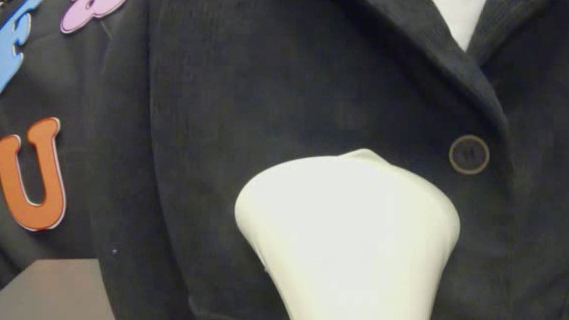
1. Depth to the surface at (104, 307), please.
approximately 27.2 centimeters
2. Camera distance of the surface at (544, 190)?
approximately 13.9 centimeters
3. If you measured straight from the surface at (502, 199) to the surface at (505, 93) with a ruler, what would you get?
approximately 7.0 centimeters
